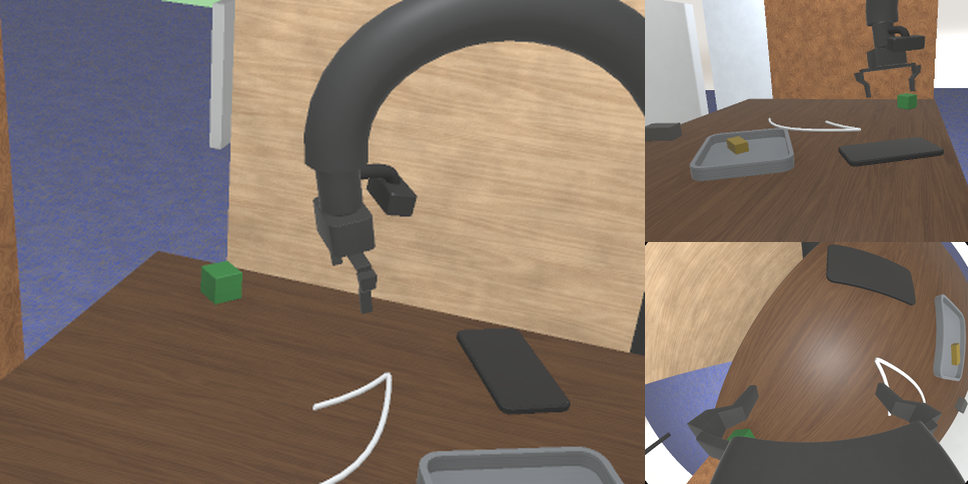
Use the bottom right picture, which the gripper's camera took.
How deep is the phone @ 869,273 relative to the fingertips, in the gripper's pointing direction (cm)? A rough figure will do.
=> about 8 cm
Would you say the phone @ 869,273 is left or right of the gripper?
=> right
